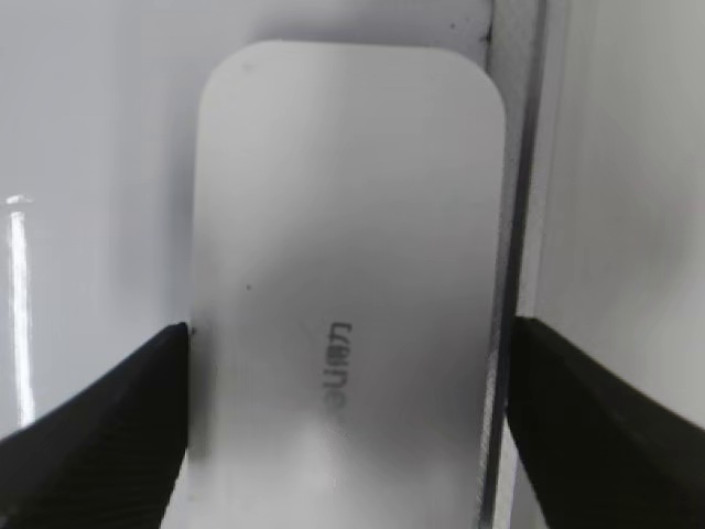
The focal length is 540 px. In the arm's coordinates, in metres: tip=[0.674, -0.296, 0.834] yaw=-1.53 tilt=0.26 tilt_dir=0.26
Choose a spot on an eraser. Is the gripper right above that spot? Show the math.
Eraser: pixel (347, 277)
Going straight down, the gripper lands at: (349, 357)
Error right in the picture ≈ 0.000 m
Error up in the picture ≈ 0.021 m
Picture right, in the arm's axes = (cos(yaw), sin(yaw)) = (cos(-1.53), sin(-1.53)) = (0.041, -0.999)
Picture up, in the arm's axes = (-sin(yaw), cos(yaw)) = (0.999, 0.041)
Move = error right * picture right + error up * picture up = 0.000 * (0.041, -0.999) + 0.021 * (0.999, 0.041) = (0.021, 0.001) m
New position = tip + move = (0.674, -0.296) + (0.021, 0.001) = (0.695, -0.295) m
Distance to move = sqrt(0.021^2 + 0.001^2) = 0.021 m
Lined up (within 0.02 m)? 0.021 >= 0.02, so no
